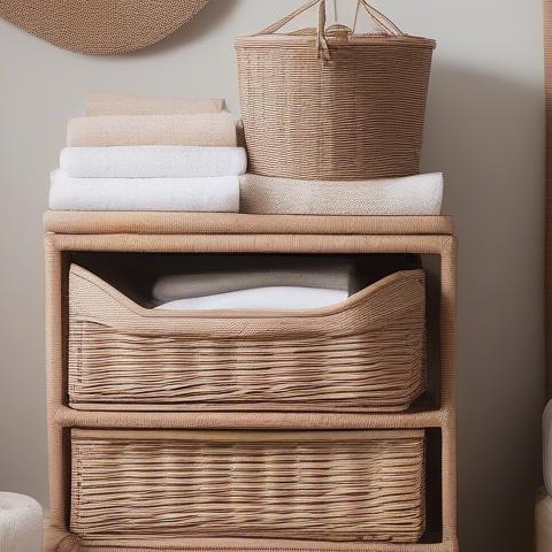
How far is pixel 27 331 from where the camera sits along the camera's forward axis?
94.9 inches

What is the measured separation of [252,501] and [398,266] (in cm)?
52

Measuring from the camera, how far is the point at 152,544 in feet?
6.65

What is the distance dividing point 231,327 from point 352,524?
1.19 ft

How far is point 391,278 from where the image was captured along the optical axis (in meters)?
1.98

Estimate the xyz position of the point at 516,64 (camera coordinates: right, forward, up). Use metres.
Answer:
(0.44, 2.38, 0.38)

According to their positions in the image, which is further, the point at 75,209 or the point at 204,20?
the point at 204,20

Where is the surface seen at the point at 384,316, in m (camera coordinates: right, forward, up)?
(0.16, 1.98, -0.06)

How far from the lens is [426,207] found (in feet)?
6.64

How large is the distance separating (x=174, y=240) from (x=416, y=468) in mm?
507

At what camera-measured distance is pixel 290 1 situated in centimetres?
236

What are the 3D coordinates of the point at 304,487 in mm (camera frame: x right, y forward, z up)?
(43, 2030, -321)

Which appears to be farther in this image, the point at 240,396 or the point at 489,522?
the point at 489,522

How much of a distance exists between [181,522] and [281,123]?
0.63 m

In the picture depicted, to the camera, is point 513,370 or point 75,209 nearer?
point 75,209

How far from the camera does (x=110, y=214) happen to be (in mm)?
1992

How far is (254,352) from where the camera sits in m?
1.98

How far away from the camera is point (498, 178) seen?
2406 mm

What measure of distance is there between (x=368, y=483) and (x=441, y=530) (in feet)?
0.73

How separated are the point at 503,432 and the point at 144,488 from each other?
741 mm

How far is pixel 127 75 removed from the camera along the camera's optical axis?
237cm
